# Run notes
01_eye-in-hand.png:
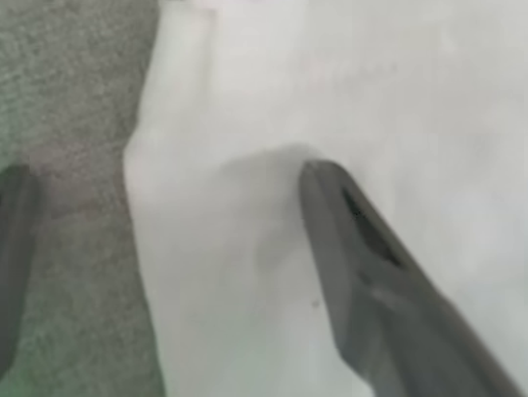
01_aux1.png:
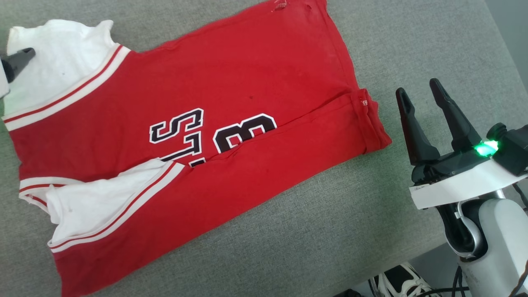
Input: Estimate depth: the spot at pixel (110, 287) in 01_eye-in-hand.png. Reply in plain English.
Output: 13 centimeters or so.
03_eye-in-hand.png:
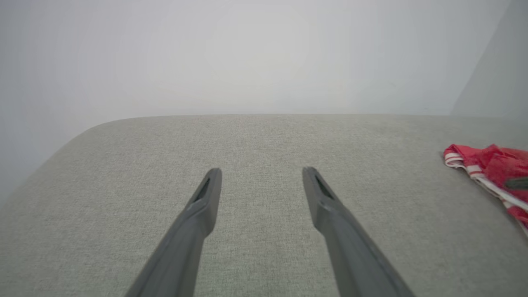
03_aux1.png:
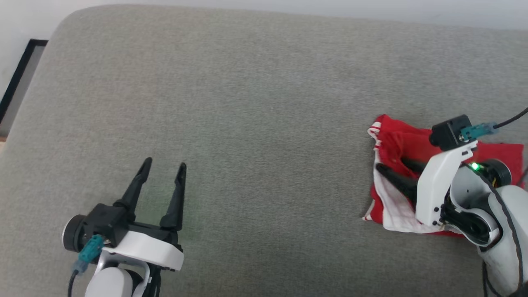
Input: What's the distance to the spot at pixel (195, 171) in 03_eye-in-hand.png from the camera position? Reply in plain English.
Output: I'd estimate 26 centimeters.
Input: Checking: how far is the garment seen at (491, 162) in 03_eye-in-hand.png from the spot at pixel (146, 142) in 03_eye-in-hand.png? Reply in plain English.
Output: I get 47 centimeters.
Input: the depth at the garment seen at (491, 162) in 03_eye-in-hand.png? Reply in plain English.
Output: It's about 23 centimeters away.
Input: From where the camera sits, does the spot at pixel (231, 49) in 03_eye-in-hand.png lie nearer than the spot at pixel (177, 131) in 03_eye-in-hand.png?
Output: no
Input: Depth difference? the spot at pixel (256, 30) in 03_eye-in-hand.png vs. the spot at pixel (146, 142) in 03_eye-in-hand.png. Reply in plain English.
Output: Something like 15 centimeters.
